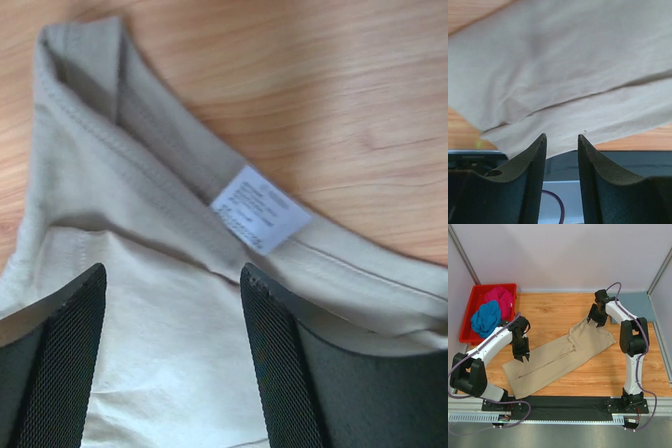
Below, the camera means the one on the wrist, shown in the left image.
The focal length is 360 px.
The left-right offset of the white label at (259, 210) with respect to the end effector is 3.4 cm to the right.
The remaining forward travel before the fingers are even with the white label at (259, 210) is 1.4 cm.
